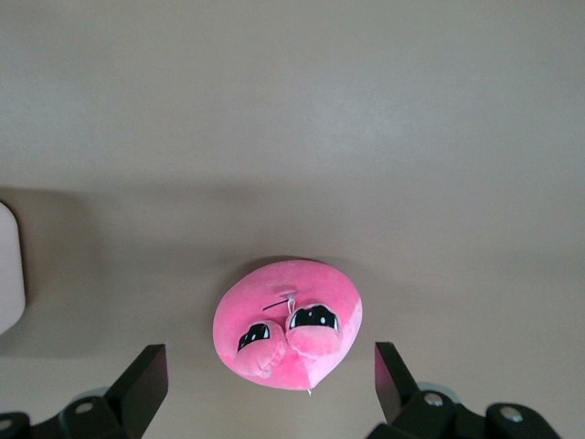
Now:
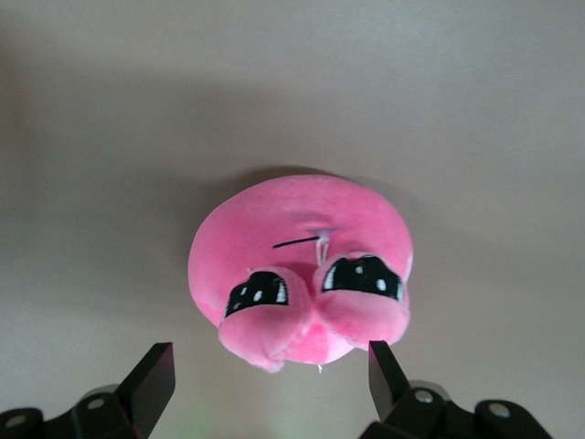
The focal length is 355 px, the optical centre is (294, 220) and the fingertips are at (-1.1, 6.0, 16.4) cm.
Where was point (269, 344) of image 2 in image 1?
[260, 361]
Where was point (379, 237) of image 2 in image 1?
[329, 294]
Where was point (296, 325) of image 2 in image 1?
[275, 348]
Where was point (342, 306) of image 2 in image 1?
[300, 335]
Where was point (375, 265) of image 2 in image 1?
[319, 310]
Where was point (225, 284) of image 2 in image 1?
[236, 338]
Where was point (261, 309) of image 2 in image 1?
[255, 343]
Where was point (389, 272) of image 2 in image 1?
[329, 312]
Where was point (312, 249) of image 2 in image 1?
[285, 307]
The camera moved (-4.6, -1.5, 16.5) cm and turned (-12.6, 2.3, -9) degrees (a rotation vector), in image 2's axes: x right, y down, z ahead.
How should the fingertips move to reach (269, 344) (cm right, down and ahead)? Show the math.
Same point in image 1: (260, 361)
Lens distortion: small
Corrected for the turn = (260, 361) rotated by (12.6, -2.3, 9) degrees = (233, 270)
Disparity in y = 270 − 344 = -74 px
Pixels from centre = 270 − 220 = 50 px
Depth = (focal length × move down − pixels from centre × move ahead) / disparity = (355 × (-1.5) − 50 × 16.5) / (-74) = (-532.5 − 825) / (-74) = -1357.5 / (-74) = 18.3 cm
Right of the camera = (x − centre x) × depth / focal length = (269 − 294) × 18.3 / 355 = -1.3 cm
Down from the camera = (y − centre y) × depth / focal length = (344 − 220) × 18.3 / 355 = 6.4 cm
From the fingertips = (right, down, depth) − fingertips = (-1.3, 6.4, 18.3) − (-1.1, 6.0, 16.4) = (-0.2, 0.4, 1.9) cm
Between the fingers? no
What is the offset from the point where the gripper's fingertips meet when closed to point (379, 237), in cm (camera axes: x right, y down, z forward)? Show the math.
Same point in image 1: (329, 294)
Lens distortion: small
Corrected for the turn = (329, 294) rotated by (12.6, -2.3, 9) degrees = (308, 218)
Disparity in x = 308 − 379 = -71 px
Pixels from centre = 308 − 294 = 14 px
Depth = (focal length × move right − pixels from centre × move ahead) / disparity = (355 × (-4.6) − 14 × 16.5) / (-71) = (-1633 − 231) / (-71) = -1864 / (-71) = 26.3 cm
Right of the camera = (x − centre x) × depth / focal length = (379 − 294) × 26.3 / 355 = 6.3 cm
Down from the camera = (y − centre y) × depth / focal length = (237 − 220) × 26.3 / 355 = 1.3 cm
From the fingertips = (right, down, depth) − fingertips = (6.3, 1.3, 26.3) − (-1.1, 6.0, 16.4) = (7.4, -4.7, 9.9) cm
Between the fingers? no
